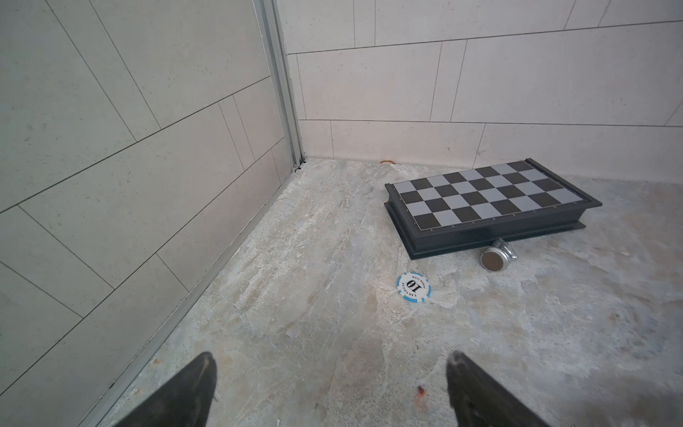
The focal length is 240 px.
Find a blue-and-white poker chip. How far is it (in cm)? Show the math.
Location: (413, 287)
Endpoints: (397, 287), (431, 287)
Size in the image = 431 - 397 = 34 px
Actual size ≈ 4.1 cm
Depth = focal length · actual size / size in the image = 240 · 4.1 / 34 = 28.9 cm
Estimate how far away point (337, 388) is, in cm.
23.0
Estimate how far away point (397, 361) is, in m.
0.240
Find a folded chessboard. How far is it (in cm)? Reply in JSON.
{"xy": [491, 199], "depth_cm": 33.8}
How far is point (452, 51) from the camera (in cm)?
39.6
